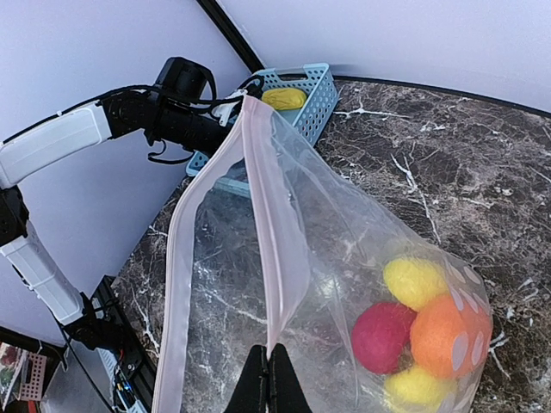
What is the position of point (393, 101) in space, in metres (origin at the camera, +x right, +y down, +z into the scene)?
(0.235, -0.196, 0.493)

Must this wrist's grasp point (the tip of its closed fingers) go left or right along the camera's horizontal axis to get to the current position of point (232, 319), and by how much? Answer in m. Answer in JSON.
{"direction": "left", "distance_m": 0.056}

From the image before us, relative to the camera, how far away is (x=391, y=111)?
486mm

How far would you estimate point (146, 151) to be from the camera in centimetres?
67.8

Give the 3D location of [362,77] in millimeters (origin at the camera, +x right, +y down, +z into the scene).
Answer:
(213, -293, 598)

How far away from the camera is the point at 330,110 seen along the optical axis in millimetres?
550

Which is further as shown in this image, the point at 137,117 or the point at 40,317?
the point at 40,317

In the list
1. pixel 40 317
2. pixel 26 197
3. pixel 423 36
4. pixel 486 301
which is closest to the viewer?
pixel 486 301

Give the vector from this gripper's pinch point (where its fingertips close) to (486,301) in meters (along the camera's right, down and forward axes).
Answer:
(0.253, 0.057, 0.170)

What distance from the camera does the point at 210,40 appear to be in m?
0.689

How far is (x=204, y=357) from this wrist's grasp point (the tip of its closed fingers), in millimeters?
399

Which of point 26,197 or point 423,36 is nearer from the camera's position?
point 423,36

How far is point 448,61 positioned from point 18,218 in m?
0.732

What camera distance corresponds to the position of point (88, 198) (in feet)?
1.999

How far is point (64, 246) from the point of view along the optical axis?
59.5cm

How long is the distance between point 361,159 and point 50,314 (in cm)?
83.6

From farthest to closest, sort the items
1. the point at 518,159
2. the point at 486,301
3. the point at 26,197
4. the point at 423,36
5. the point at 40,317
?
the point at 40,317
the point at 26,197
the point at 423,36
the point at 518,159
the point at 486,301

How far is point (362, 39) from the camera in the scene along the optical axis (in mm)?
503

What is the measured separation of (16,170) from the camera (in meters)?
0.290

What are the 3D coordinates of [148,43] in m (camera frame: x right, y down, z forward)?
(-0.283, -0.388, 0.587)

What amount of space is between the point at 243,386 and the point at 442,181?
0.410 meters

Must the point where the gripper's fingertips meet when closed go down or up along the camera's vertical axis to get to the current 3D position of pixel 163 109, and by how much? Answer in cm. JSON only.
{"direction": "up", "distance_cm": 18.9}

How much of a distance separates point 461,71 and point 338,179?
1.016 ft

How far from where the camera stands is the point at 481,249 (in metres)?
0.302

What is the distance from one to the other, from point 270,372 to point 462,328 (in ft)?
0.631

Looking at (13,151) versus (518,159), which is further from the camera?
(518,159)

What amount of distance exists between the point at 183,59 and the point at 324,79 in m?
0.262
